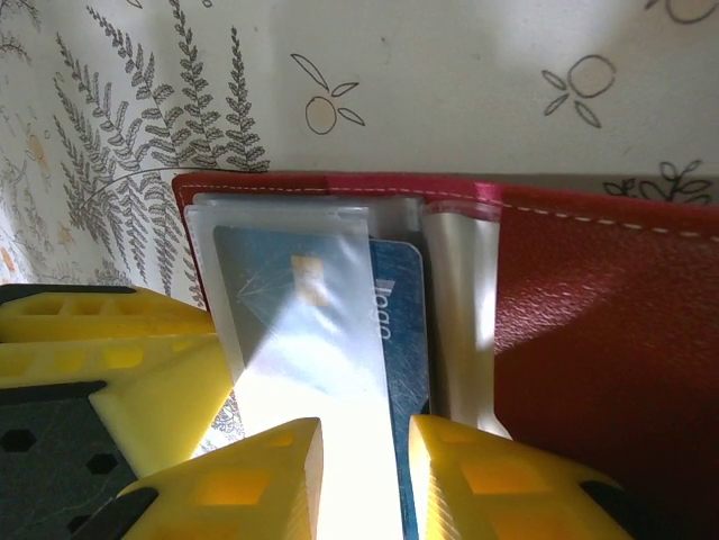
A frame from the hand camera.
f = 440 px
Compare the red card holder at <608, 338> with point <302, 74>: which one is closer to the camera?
the red card holder at <608, 338>

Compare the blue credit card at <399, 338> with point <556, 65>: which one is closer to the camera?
point <556, 65>

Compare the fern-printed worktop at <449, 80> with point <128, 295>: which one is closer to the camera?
the fern-printed worktop at <449, 80>

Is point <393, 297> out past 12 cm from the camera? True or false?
false

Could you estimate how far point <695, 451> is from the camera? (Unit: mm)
60 mm

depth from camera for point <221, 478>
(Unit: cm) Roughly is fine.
7 cm

